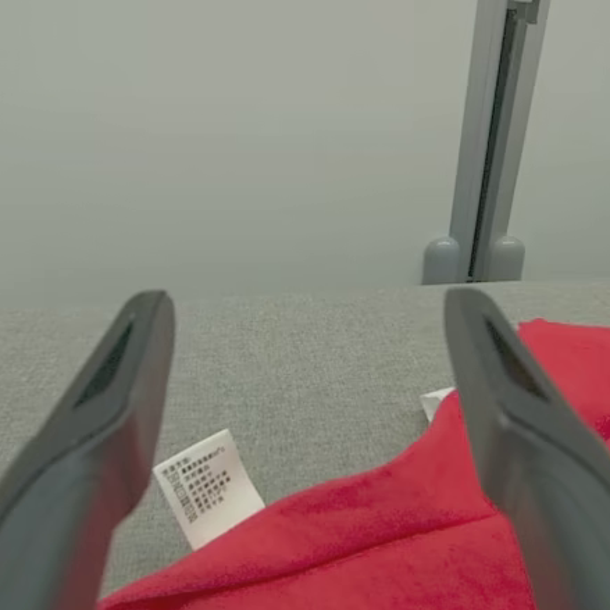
Query: Considering only width, is the white care label too wide to pass between fingers opened to 0.5 inches?
Result: yes
Query: For the white care label to end up horizontally centred in the image, which way sideways does it need to move?
Result: right
